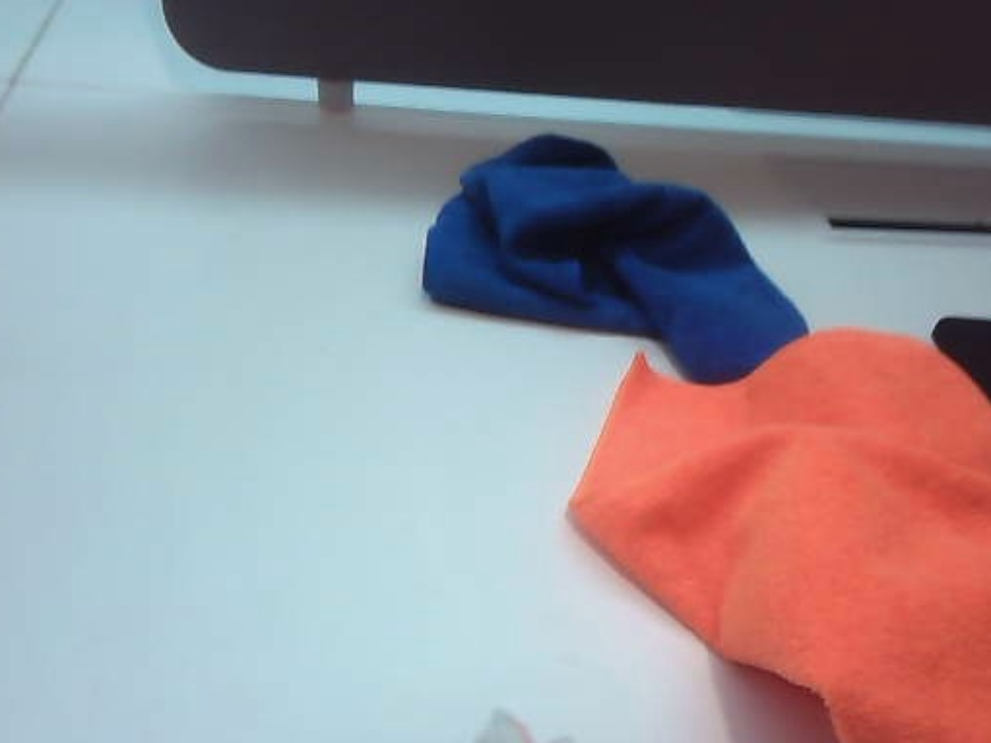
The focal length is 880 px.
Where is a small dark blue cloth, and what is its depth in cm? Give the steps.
Pixel: (551, 237)
Endpoints: (448, 202), (798, 310)
Span in the image = sqrt((798 - 448)^2 + (310 - 202)^2) = 366 px
Real span ≈ 20.2 cm
Depth = focal length * real span / span in the image = 880 * 20.2 / 366 = 48.6 cm
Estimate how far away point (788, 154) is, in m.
0.659
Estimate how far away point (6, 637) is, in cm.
29.3
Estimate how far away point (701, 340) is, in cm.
43.6
